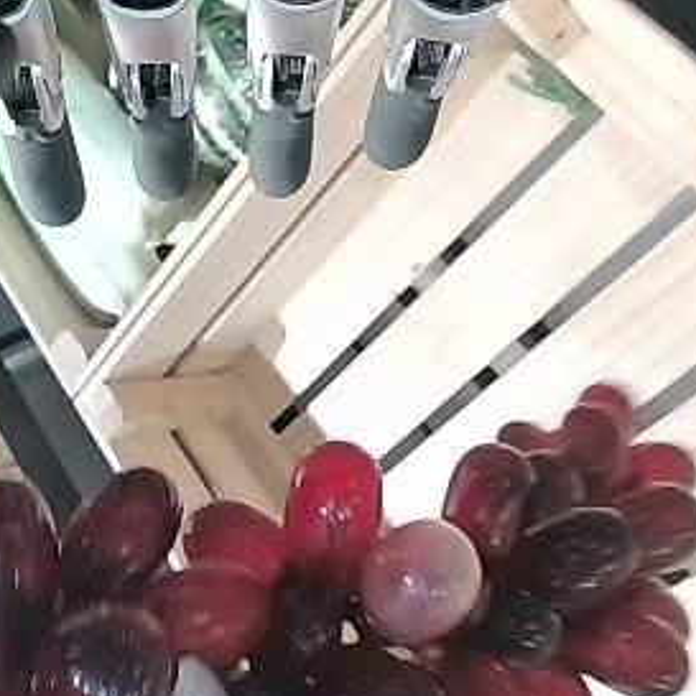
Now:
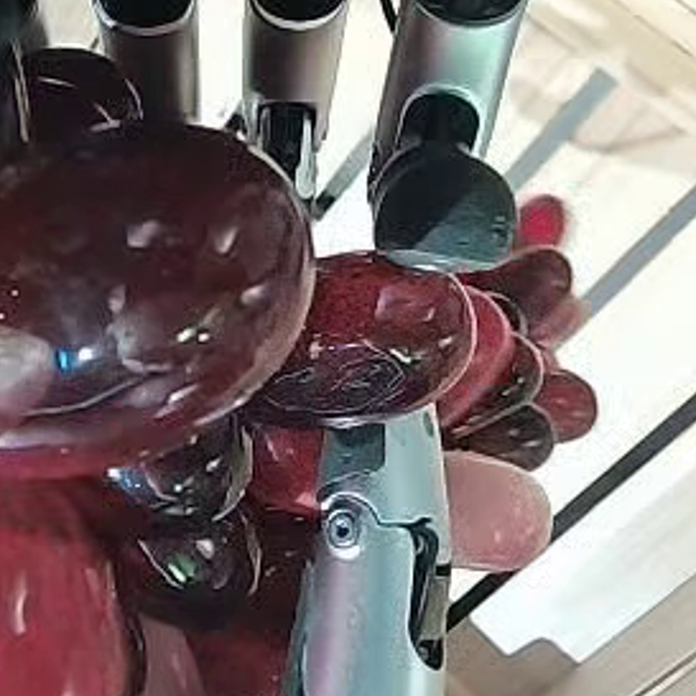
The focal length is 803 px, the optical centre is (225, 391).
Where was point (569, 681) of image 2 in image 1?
out of view
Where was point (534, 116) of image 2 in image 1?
out of view
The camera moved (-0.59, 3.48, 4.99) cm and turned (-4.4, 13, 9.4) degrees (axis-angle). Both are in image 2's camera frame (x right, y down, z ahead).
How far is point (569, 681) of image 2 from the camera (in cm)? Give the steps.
Match in image 1: out of view, so can't triangulate
Estimated depth ≈ 44.7 cm
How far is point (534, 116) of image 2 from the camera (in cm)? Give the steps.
Match in image 1: out of view, so can't triangulate
Estimated depth ≈ 40.6 cm
